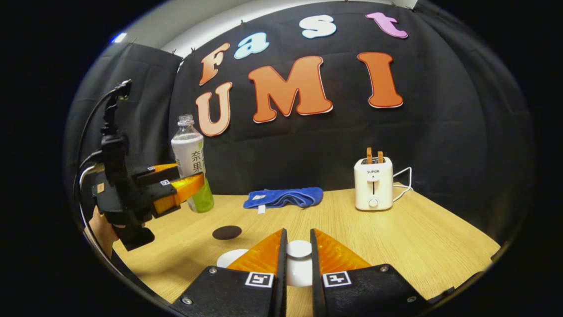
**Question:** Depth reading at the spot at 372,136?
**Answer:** I'd estimate 21.5 inches.

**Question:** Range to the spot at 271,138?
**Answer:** That's 28.3 inches.

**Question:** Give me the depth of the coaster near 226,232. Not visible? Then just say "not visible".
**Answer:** Close to 16.3 inches.

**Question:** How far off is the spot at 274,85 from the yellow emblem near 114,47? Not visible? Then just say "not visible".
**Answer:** not visible

